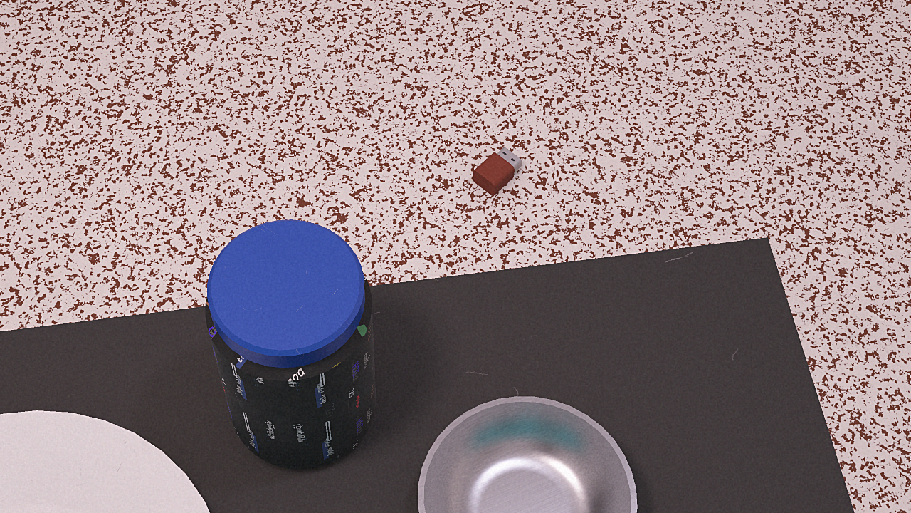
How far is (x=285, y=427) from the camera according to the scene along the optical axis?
65.9 centimetres

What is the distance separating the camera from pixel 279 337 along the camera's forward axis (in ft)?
1.981

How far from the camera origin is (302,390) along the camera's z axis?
0.625m

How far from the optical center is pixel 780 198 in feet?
2.633

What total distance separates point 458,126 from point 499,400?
19.0 centimetres

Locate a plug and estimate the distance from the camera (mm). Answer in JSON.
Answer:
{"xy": [497, 171], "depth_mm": 791}

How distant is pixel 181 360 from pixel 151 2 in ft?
0.811

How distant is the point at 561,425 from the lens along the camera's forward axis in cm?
70.6

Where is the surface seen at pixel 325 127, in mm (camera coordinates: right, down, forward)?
(-76, -75, 818)

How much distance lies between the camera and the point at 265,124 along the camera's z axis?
81.8 cm

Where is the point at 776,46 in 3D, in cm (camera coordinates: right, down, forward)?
(19.6, -12.8, 85.9)

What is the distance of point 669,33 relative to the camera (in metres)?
0.862

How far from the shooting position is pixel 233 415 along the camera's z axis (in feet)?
2.250

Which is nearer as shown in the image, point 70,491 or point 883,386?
point 70,491

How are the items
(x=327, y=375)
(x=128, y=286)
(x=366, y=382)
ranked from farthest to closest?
(x=128, y=286) > (x=366, y=382) > (x=327, y=375)

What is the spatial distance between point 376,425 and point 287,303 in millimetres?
133

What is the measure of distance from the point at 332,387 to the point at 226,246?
7.9cm

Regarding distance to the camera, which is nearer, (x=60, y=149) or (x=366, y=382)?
(x=366, y=382)
